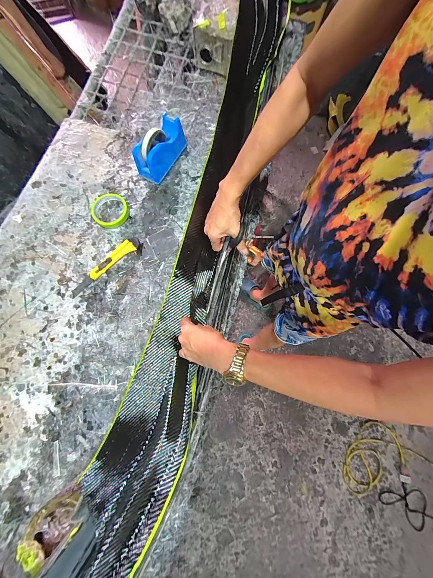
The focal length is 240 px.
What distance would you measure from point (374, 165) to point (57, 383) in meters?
0.70

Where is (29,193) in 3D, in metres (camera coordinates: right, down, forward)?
(-0.511, -0.262, 0.642)

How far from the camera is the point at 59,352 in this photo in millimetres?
565

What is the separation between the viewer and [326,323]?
594mm

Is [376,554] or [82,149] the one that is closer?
[82,149]

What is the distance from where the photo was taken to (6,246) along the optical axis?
1.970 feet

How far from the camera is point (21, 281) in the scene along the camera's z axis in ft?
1.93

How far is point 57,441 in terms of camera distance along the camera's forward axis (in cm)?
52.1

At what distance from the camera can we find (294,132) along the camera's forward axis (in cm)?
39.6

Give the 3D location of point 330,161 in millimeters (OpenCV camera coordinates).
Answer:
(168, -187, 339)

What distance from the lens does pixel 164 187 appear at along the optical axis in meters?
0.65

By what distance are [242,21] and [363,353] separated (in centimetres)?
151.3

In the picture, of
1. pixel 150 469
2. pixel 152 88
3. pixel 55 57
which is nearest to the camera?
pixel 150 469

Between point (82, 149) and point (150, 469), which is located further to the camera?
point (82, 149)

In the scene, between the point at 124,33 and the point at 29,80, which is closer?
the point at 124,33

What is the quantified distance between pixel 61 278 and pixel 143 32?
87.5 cm

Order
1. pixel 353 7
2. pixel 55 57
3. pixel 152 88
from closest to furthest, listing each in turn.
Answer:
pixel 353 7, pixel 152 88, pixel 55 57

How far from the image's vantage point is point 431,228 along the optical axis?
215mm

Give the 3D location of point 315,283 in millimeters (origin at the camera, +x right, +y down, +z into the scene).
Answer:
(184, -12, 437)

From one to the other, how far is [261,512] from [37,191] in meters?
1.56

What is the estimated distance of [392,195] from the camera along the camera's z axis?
0.24 metres

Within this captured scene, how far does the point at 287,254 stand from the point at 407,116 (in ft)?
1.36

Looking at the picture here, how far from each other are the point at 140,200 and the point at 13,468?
2.181ft
